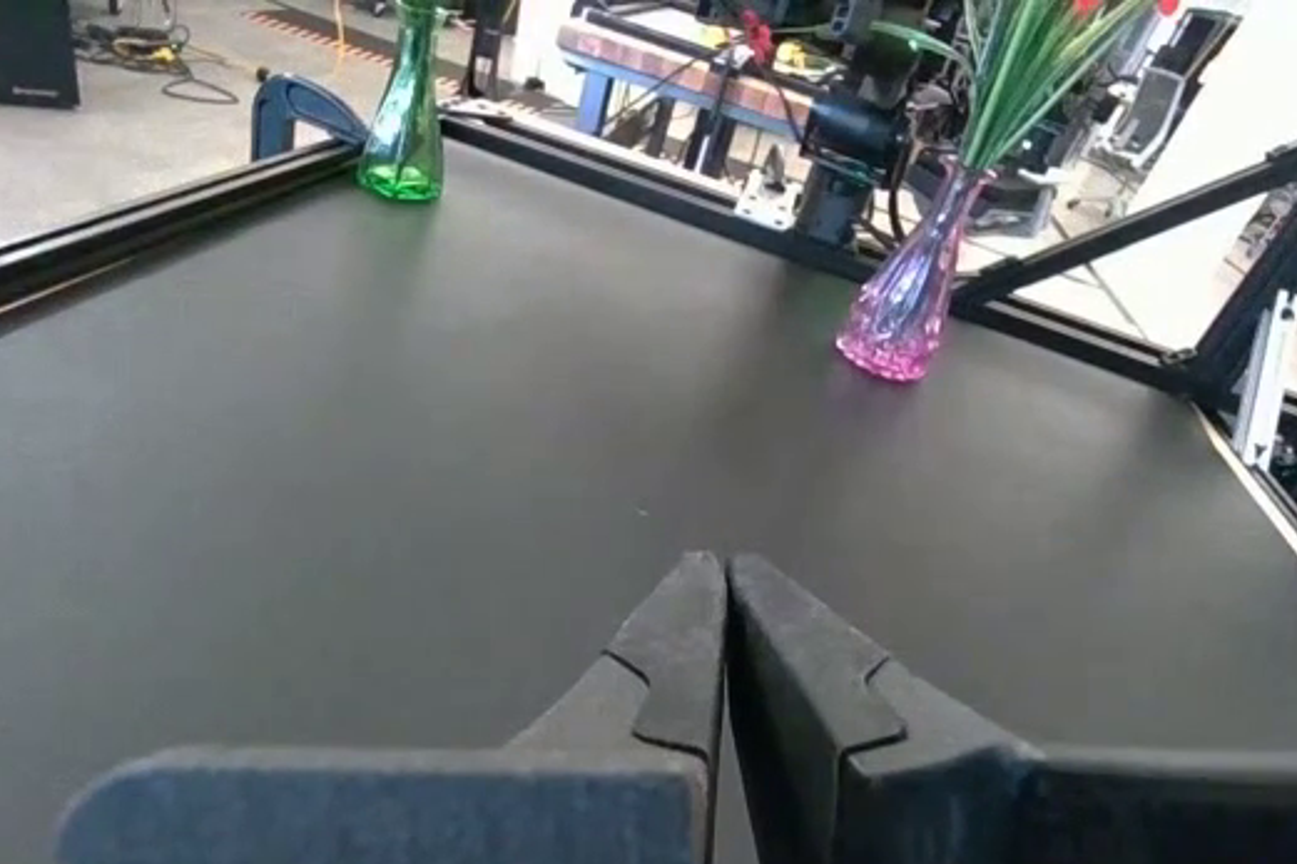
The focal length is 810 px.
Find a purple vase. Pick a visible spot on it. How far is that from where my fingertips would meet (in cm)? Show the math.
Where the fingertips would meet: at (729, 596), depth: about 11.0 cm
Purple vase: at (889, 337), depth: about 54.1 cm
Ahead = object depth - fingertip depth = 54.1 - 11.0 = 43.1 cm
Right of the fingertips: about 14.7 cm
Down from the fingertips: about -9.8 cm
Total distance = sqrt(ahead^2 + right^2 + down^2) = sqrt(43.1^2 + 14.7^2 + (-9.8)^2) = 46.6 cm
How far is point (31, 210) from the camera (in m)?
2.160
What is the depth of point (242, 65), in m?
3.591
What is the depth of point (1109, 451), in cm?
56.2
